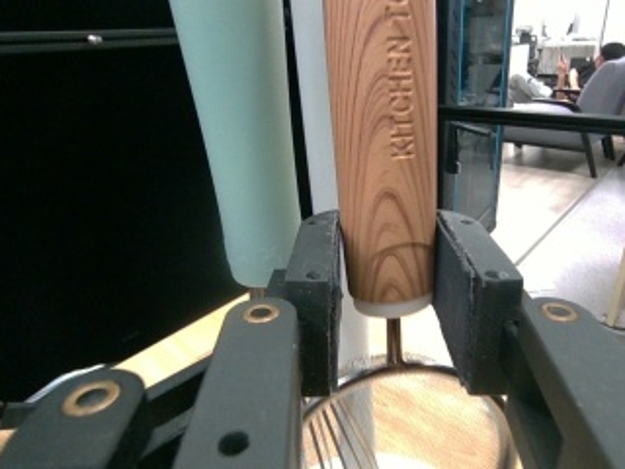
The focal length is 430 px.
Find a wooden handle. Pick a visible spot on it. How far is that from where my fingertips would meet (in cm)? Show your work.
Where the fingertips would meet: pixel (395, 259), depth ≈ 11.2 cm
Wooden handle: pixel (379, 30), depth ≈ 8.5 cm
Ahead = object depth - fingertip depth = 8.5 - 11.2 = -2.7 cm
Right of the fingertips ≈ -0.5 cm
Down from the fingertips ≈ -4.7 cm
Straight-line distance = sqrt(ahead^2 + right^2 + down^2) = sqrt((-2.7)^2 + (-0.5)^2 + (-4.7)^2) = 5.4 cm
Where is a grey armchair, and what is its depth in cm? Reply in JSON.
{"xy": [608, 88], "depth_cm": 276.7}
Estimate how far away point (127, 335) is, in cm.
119.7
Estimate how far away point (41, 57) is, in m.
0.881
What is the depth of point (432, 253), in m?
0.100
